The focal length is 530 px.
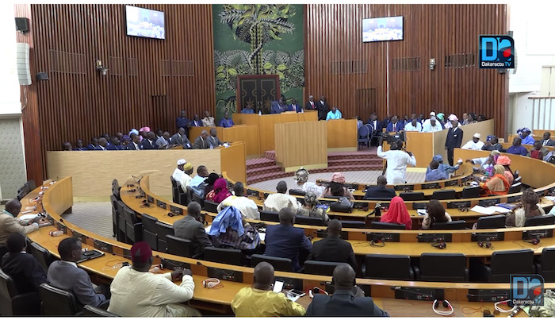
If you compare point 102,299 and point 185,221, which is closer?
point 102,299

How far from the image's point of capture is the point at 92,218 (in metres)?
10.0

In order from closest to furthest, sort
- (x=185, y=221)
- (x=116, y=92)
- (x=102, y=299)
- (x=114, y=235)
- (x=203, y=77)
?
1. (x=102, y=299)
2. (x=185, y=221)
3. (x=114, y=235)
4. (x=116, y=92)
5. (x=203, y=77)

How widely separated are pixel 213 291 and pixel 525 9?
1662cm

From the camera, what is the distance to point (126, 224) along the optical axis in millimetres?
7551

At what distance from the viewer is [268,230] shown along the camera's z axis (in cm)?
539

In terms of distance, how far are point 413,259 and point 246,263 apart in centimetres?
177

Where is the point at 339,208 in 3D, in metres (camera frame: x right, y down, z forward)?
(0.84, 0.65, 7.09)

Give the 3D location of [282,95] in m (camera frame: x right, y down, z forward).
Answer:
(0.18, -2.20, 18.06)

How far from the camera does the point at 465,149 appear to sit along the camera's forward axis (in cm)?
1234

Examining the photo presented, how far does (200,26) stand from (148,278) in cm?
1392

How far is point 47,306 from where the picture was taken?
4230 millimetres

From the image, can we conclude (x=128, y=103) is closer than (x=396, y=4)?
Yes

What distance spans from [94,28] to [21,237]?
9.76m

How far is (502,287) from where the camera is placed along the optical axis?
406 centimetres

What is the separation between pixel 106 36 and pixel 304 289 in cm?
1137

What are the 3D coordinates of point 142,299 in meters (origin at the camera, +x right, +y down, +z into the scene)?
(-0.99, 1.02, 3.86)

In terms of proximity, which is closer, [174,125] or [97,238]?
[97,238]

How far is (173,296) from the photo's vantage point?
3953mm

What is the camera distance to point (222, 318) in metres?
3.82

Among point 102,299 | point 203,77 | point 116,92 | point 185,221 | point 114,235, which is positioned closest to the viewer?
point 102,299

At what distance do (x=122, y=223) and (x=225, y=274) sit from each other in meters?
3.70

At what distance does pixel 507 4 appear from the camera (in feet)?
52.2
